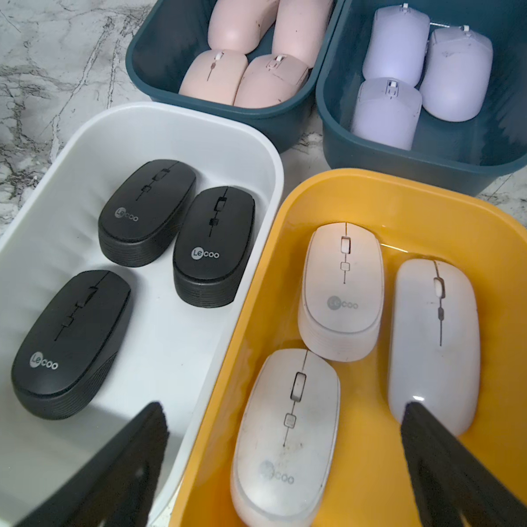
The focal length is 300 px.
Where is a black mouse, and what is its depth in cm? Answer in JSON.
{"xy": [64, 359], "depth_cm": 19.5}
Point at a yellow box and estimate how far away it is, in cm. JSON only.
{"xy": [424, 220], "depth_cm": 21.0}
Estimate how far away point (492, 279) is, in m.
0.20
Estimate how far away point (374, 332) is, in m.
0.20
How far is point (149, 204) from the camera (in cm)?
23.6
